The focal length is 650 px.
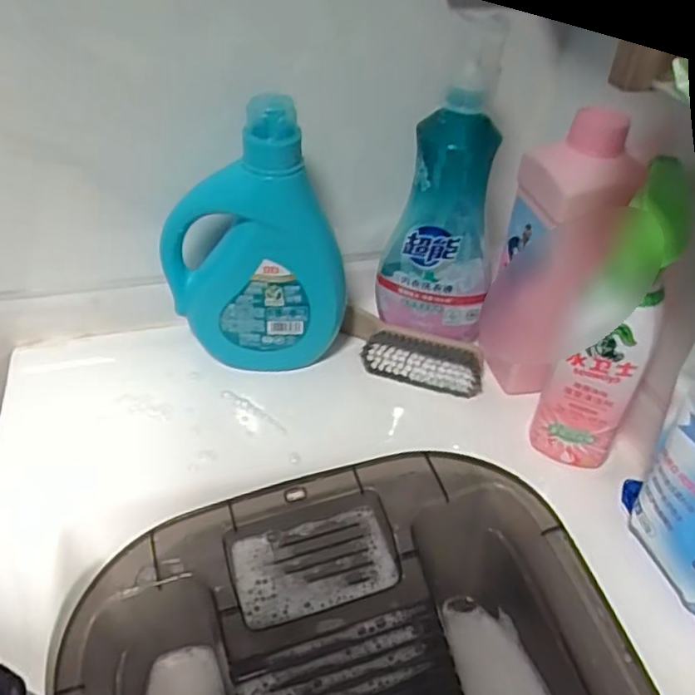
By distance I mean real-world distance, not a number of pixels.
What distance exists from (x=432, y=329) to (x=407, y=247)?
9.2cm

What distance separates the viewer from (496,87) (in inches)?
19.65

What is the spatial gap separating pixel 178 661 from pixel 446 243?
37.9cm

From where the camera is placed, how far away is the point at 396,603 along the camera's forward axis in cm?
42.7

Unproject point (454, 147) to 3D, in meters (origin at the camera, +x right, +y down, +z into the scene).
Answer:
(0.081, -0.152, 0.498)

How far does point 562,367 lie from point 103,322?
41.8cm

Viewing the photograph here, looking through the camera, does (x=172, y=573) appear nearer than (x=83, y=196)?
Yes

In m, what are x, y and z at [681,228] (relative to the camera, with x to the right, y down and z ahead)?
(0.204, -0.073, 0.399)

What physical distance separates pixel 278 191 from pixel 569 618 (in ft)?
1.200

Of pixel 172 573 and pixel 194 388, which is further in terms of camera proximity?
pixel 194 388

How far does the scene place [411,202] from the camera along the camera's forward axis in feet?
1.837

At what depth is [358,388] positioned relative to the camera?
0.613m

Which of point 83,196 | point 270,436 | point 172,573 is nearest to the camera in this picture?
point 172,573

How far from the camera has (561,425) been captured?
0.514 m

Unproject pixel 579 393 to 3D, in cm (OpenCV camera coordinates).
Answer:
(17.5, 3.5, 49.1)

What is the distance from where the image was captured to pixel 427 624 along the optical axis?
16.64 inches

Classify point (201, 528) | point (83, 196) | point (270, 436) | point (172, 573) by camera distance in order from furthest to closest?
point (83, 196), point (270, 436), point (201, 528), point (172, 573)

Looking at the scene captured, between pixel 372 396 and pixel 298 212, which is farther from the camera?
pixel 372 396

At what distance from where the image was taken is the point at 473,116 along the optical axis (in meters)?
0.504

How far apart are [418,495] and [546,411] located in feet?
0.444

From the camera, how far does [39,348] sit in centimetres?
61.1

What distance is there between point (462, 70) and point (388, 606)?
386 millimetres

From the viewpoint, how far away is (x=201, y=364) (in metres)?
0.604
